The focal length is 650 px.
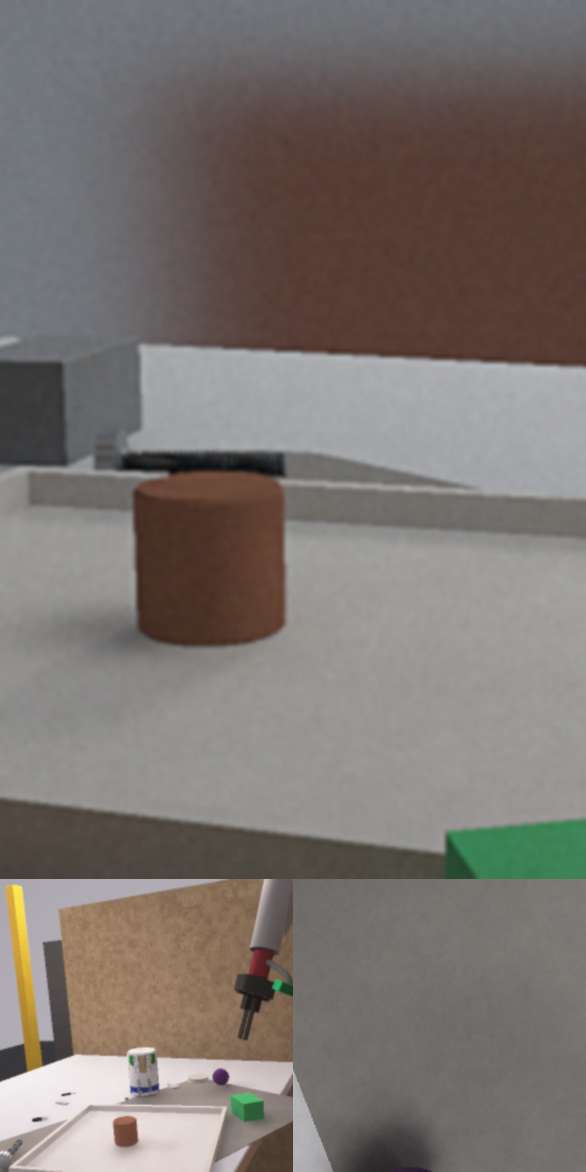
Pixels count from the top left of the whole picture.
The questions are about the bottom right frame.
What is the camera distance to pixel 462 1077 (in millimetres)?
275

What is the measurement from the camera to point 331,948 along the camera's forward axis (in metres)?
0.236

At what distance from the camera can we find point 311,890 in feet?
0.742

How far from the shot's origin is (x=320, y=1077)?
25.1 cm
